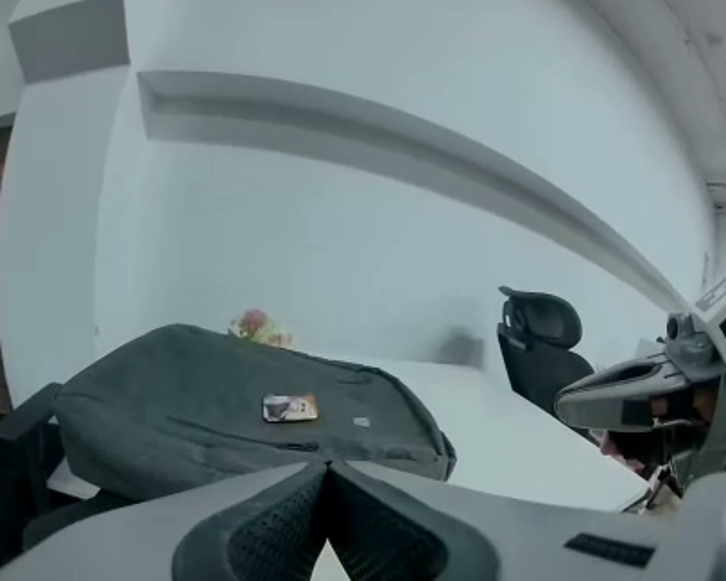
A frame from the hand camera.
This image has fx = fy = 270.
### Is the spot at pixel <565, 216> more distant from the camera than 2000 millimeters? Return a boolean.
false

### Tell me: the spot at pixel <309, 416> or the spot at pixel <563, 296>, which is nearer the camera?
spot at pixel <309, 416>

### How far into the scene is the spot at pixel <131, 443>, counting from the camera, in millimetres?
147

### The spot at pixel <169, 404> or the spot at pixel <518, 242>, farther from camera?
spot at pixel <518, 242>

